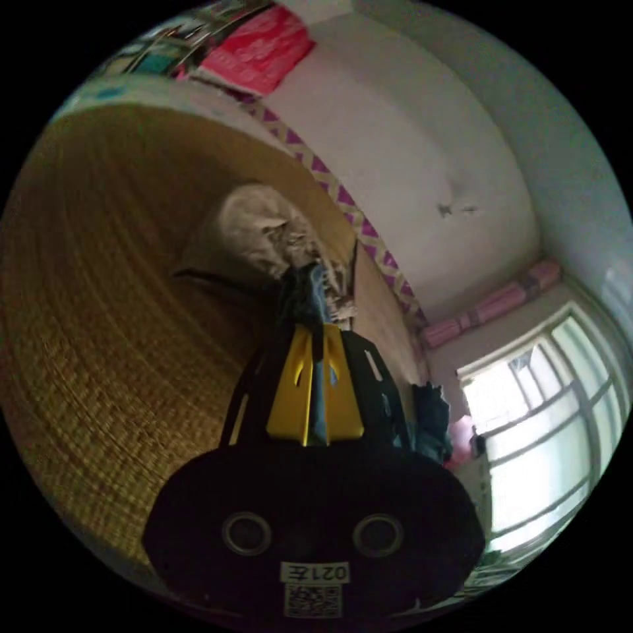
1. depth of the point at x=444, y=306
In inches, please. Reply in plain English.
From the viewpoint of this photo, the point at x=444, y=306 is 82.1 inches away.
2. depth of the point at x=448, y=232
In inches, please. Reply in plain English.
From the viewpoint of this photo, the point at x=448, y=232 is 62.7 inches away.
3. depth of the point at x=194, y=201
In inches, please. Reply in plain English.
From the viewpoint of this photo, the point at x=194, y=201 is 11.4 inches away.
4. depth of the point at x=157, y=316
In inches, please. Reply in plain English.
From the viewpoint of this photo, the point at x=157, y=316 is 7.2 inches away.
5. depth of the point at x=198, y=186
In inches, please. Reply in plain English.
From the viewpoint of this photo, the point at x=198, y=186 is 12.3 inches away.
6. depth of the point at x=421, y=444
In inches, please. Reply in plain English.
From the viewpoint of this photo, the point at x=421, y=444 is 27.4 inches away.
